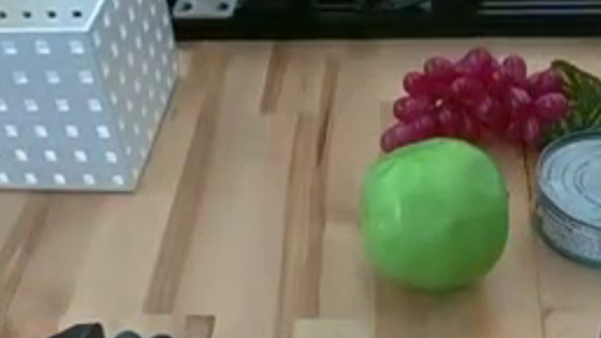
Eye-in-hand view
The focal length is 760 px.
- Pushing the green apple from its left side in the image, would it travel toward the middle or the edge of the photo?
= the edge
- If the robot shifts sideways to the camera's left, does it go away from or toward the green apple?
= away from
